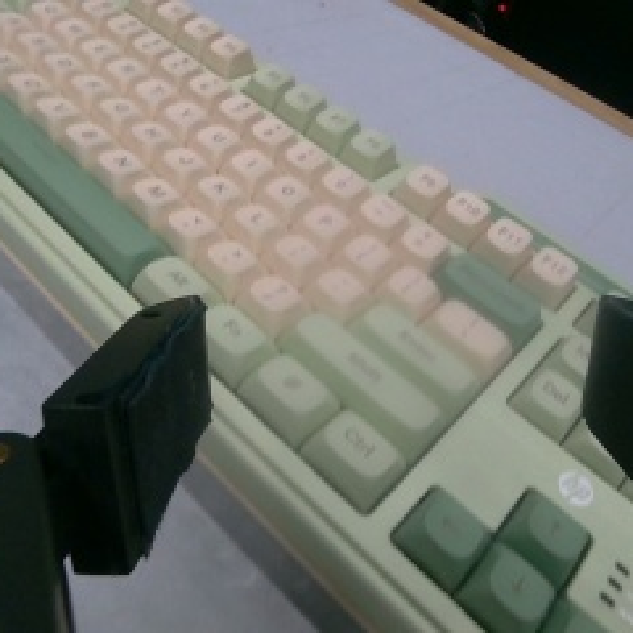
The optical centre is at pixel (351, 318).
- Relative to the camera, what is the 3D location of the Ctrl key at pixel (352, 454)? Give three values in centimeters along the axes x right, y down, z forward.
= (0.0, 3.3, 14.0)
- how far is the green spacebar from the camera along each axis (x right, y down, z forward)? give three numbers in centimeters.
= (-8.6, -3.7, 17.8)
